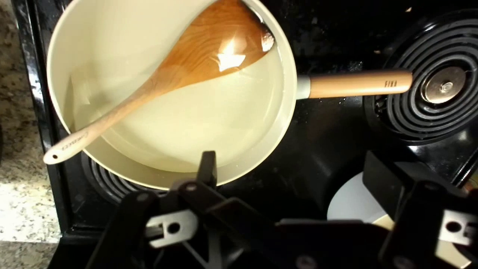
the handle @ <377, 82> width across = 31 mm
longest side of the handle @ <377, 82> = 157 mm
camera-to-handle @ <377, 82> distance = 364 mm
